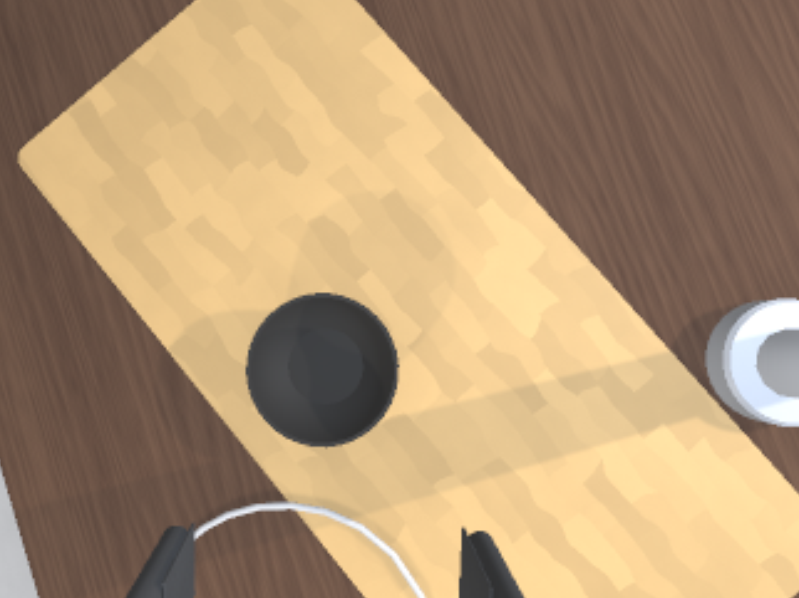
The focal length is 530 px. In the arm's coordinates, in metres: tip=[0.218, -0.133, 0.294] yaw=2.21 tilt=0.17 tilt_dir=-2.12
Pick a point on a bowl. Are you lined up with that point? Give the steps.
Bowl: at (321, 370)
Spot straight below the gripper: (352, 414)
Error right in the picture ≈ -0.024 m
Error up in the picture ≈ 0.031 m
Picture right, in the arm's axes = (cos(yaw), sin(yaw)) = (cos(2.21), sin(2.21)) = (-0.597, 0.803)
Picture up, in the arm's axes = (-sin(yaw), cos(yaw)) = (-0.803, -0.597)
Move = error right × picture right + error up × picture up = -0.024 × (-0.597, 0.803) + 0.031 × (-0.803, -0.597) = (-0.011, -0.038) m
New position = tip + move = (0.218, -0.133) + (-0.011, -0.038) = (0.207, -0.171) m
Distance to move = √((-0.011)² + (-0.038)²) = 0.040 m
Lined up (within 0.02 m)? 0.040 ≥ 0.02, so no
